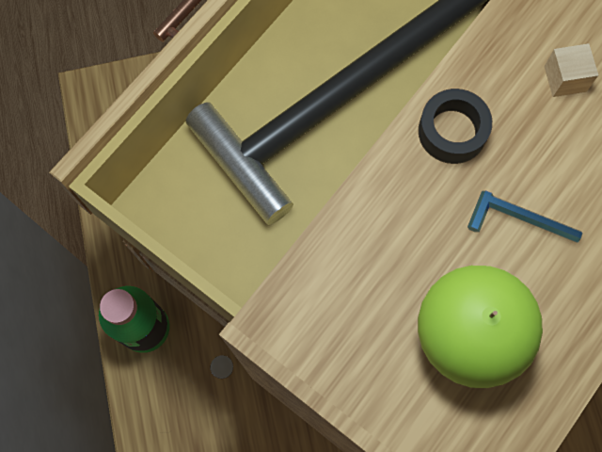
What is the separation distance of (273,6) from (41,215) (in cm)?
128.2

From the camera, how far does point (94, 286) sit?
2.695 feet

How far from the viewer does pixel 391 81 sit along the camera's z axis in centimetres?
66.4

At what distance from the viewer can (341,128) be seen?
0.65 metres

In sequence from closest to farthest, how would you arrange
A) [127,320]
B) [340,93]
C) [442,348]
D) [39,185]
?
[442,348], [340,93], [127,320], [39,185]

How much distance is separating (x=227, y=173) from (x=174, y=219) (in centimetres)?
5.7

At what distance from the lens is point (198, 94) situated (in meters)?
0.65

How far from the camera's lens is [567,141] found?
548 millimetres

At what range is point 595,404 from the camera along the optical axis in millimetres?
779

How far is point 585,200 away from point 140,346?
1.432 ft

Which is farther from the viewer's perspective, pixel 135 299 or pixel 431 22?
pixel 135 299

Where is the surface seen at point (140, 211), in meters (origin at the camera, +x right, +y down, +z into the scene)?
(-0.130, -0.012, 0.634)

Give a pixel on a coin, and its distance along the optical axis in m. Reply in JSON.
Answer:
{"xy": [221, 366], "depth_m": 0.793}

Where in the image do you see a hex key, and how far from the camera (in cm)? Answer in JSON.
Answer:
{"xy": [519, 214], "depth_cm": 52.6}

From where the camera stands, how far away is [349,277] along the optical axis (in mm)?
523

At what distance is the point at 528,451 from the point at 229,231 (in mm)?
279

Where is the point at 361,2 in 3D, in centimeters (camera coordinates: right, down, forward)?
(5.3, -19.6, 68.6)

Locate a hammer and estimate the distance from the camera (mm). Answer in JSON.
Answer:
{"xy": [313, 108], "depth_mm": 631}

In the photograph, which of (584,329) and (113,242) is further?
(113,242)

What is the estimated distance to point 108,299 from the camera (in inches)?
27.39
